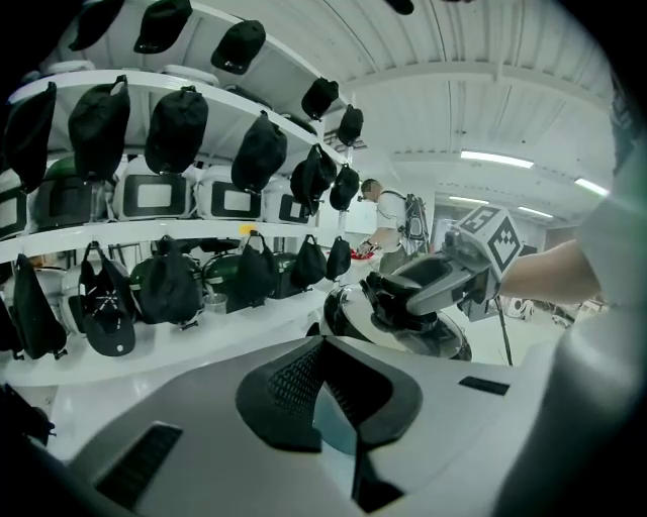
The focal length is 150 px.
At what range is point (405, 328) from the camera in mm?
177

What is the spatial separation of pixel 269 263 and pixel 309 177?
1.192 ft

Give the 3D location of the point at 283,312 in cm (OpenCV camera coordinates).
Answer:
(-19.3, 26.2, 72.8)

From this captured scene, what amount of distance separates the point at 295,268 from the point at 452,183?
504.9cm

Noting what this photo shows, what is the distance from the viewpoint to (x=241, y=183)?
0.416m

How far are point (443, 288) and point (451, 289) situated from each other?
1.1cm

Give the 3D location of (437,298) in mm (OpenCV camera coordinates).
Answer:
(140, 47, 157)

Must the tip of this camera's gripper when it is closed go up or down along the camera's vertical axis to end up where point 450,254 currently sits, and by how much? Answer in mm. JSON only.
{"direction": "up", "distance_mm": 61}

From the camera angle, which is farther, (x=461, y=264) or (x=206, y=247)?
(x=206, y=247)

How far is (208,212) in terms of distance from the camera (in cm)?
50.2

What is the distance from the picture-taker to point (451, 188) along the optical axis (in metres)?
3.399

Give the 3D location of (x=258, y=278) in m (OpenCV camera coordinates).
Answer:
(-0.204, 0.058, 0.464)

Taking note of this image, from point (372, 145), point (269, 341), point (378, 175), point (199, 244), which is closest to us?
point (269, 341)

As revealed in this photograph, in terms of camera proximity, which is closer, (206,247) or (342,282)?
(342,282)

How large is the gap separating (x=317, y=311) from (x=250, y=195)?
0.694m

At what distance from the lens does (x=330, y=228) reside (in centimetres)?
80.9

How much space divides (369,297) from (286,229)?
0.456 meters

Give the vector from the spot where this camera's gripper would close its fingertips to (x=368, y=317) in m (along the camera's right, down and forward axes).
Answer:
(0.056, 0.026, 0.088)

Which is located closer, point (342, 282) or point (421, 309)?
point (421, 309)

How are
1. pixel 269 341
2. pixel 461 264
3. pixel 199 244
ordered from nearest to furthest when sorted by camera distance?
pixel 461 264, pixel 269 341, pixel 199 244

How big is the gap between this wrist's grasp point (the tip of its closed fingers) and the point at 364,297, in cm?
14.3

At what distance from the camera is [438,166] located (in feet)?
8.582

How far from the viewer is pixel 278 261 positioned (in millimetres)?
814

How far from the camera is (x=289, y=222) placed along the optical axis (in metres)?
0.851

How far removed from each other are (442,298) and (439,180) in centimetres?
495.7

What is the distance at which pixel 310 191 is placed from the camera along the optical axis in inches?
24.32

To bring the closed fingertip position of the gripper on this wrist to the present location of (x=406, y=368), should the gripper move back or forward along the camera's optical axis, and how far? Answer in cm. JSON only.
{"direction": "back", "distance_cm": 5.7}
